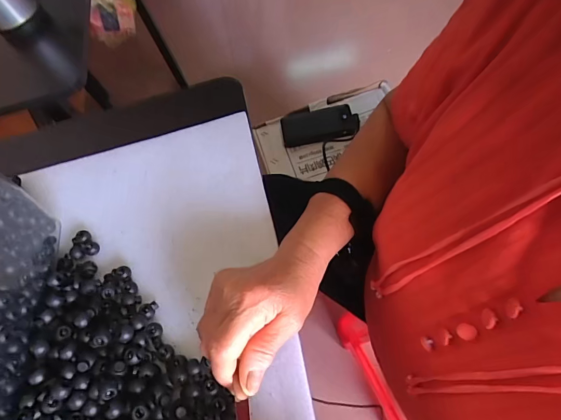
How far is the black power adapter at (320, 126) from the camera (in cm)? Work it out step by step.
Endpoints: (281, 132), (359, 118)
Actual span: about 17.7 cm
Span in the image = sqrt((359 - 281)^2 + (132 - 118)^2) = 79 px
Focal length: about 370 px
Distance from the camera = focal length * actual span / span in the image = 370 * 17.7 / 79 = 82.9 cm
